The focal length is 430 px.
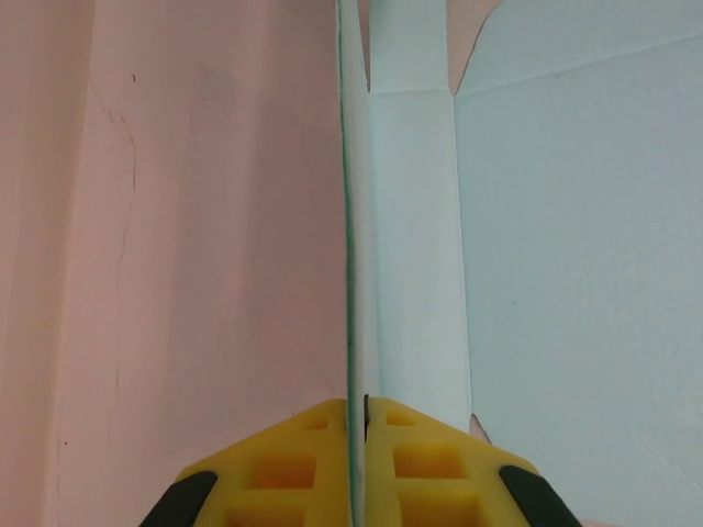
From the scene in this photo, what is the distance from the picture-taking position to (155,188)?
28.2 cm

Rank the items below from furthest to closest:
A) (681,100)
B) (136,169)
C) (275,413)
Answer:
(136,169)
(275,413)
(681,100)

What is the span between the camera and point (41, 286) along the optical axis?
1.058 ft

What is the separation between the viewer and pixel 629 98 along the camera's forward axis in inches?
6.40

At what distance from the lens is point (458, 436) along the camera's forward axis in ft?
0.240

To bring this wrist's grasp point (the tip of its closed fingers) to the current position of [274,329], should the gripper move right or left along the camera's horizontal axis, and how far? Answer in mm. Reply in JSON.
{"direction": "left", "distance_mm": 44}

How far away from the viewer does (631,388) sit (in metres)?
0.159

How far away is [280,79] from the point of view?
0.239 m

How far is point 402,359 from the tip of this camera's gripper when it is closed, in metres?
0.091

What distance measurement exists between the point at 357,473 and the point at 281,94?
21.7 centimetres

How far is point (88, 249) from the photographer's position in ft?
1.027

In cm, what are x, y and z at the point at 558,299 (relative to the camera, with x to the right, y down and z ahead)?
(8.2, 1.4, 17.1)

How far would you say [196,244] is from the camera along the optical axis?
264 mm

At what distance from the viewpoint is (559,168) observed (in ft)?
0.567

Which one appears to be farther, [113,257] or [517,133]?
[113,257]

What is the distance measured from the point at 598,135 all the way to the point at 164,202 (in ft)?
0.801

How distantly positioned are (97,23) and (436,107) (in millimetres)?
284

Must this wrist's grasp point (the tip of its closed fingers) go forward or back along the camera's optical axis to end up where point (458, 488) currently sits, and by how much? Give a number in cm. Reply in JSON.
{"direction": "back", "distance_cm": 3.5}

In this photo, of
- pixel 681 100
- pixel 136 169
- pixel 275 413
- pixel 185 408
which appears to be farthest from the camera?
pixel 136 169

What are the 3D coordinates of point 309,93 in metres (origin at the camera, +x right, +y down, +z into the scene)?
(-0.023, -0.090, 0.230)

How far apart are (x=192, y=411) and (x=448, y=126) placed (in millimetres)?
216

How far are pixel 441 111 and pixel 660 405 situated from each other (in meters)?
0.143

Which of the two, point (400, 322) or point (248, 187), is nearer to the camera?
point (400, 322)

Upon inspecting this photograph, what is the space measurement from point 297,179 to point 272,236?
0.034 meters

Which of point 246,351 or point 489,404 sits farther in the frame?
point 246,351

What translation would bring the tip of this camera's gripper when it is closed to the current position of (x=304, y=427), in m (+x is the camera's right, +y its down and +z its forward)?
(-0.010, -0.005, -0.016)

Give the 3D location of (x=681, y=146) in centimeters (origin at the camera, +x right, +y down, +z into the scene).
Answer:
(11.9, -4.2, 15.5)
